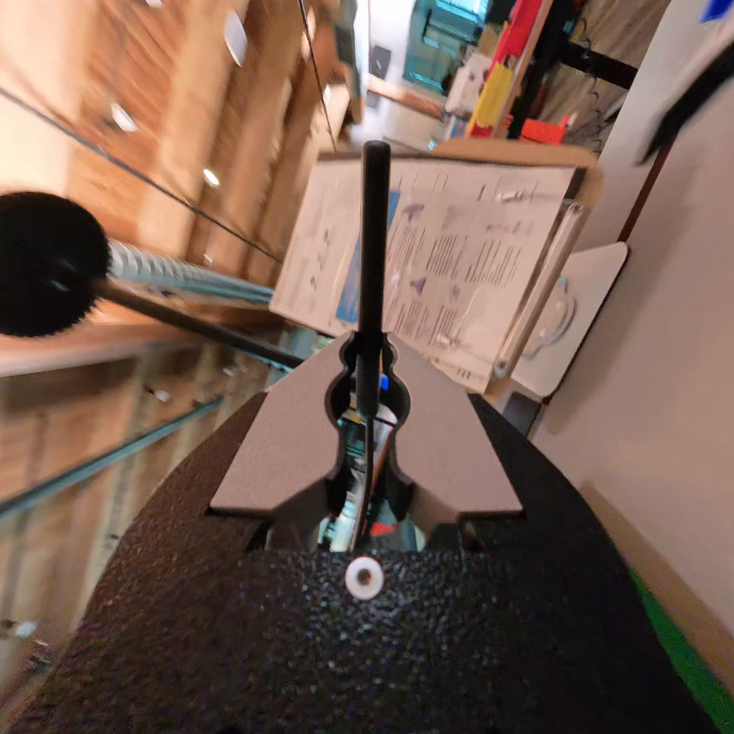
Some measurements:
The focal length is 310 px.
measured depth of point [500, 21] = 441.9 centimeters.
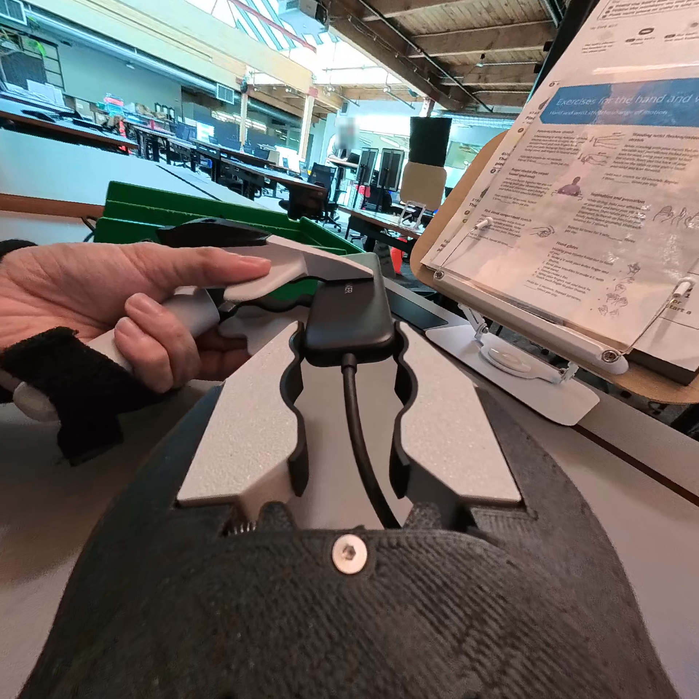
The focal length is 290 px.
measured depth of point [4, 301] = 12.5 centimeters.
